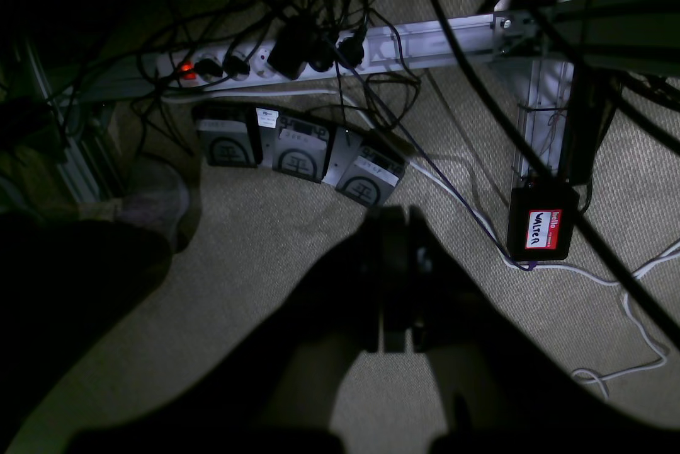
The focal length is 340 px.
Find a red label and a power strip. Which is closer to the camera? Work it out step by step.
Red label: at (542, 228), depth ≈ 53.9 cm
Power strip: at (263, 63), depth ≈ 43.1 cm
Comparison: 43.1 < 53.9
Answer: power strip
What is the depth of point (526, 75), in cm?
41.9
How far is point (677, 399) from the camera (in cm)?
84.4
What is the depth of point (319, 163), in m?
0.55
